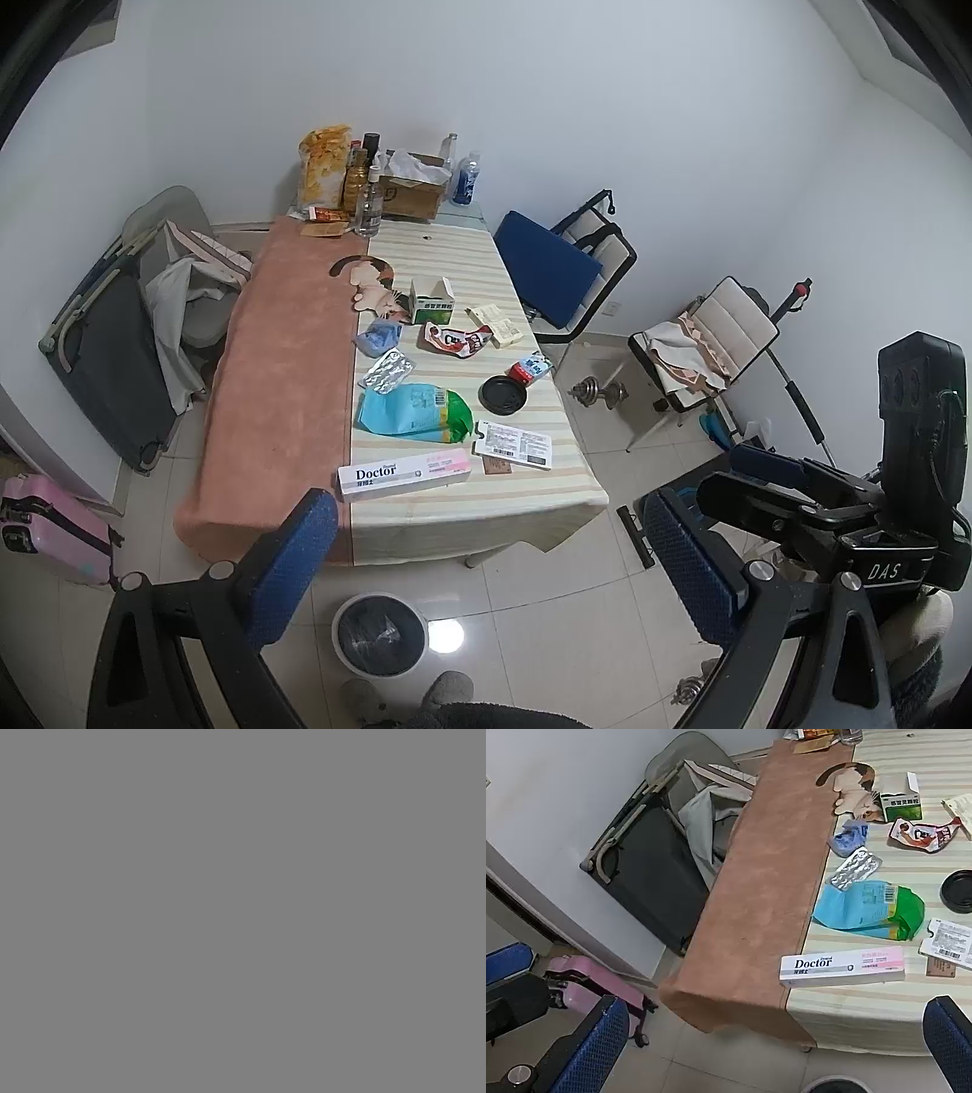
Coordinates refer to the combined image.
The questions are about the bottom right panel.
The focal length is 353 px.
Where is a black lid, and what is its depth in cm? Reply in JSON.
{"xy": [965, 891], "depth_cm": 57.4}
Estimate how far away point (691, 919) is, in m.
1.616
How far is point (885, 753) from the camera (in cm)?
91.9
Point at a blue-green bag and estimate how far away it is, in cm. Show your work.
Location: (868, 909)
Edge pixels: (864, 935), (874, 880)
Span in pixels = √((874 − 864)² + (935 − 880)²) = 56 px
True span ≈ 10.2 cm
Depth = focal length × true span ÷ span in pixels = 353 × 10.2 ÷ 56 = 64.3 cm
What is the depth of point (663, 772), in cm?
143.7
